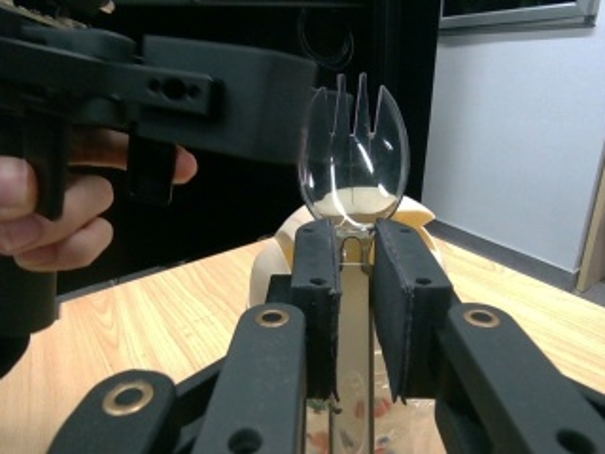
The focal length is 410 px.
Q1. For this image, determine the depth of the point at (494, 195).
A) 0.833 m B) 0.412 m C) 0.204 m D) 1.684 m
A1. D

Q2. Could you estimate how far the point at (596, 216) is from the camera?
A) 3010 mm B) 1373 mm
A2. B

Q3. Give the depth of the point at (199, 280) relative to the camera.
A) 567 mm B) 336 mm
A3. A

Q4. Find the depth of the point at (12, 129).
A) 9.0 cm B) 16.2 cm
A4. B

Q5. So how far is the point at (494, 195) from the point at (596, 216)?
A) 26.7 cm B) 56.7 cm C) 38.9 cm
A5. C

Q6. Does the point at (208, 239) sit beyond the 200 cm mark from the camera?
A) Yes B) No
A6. B

